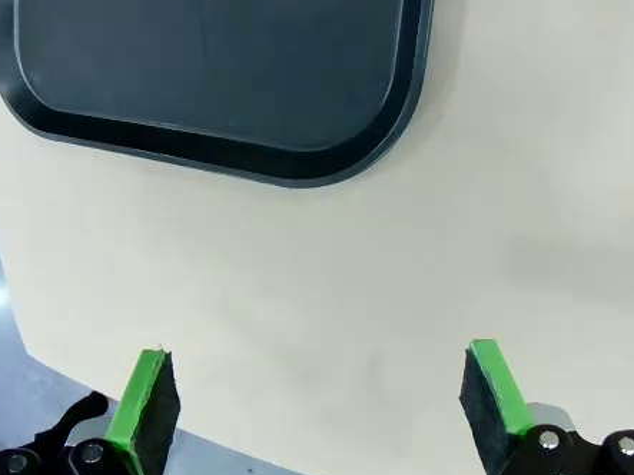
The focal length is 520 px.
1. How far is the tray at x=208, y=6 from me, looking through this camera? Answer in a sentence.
The tray at x=208, y=6 appears at a camera distance of 22.5 cm.
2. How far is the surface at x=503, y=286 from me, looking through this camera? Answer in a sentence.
The surface at x=503, y=286 appears at a camera distance of 23.4 cm.
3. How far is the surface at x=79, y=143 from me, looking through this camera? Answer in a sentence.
The surface at x=79, y=143 appears at a camera distance of 27.0 cm.
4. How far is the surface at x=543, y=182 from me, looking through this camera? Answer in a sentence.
The surface at x=543, y=182 appears at a camera distance of 20.9 cm.
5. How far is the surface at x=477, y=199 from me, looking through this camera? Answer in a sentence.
The surface at x=477, y=199 appears at a camera distance of 22.2 cm.
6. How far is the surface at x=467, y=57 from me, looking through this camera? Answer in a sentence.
The surface at x=467, y=57 appears at a camera distance of 19.9 cm.
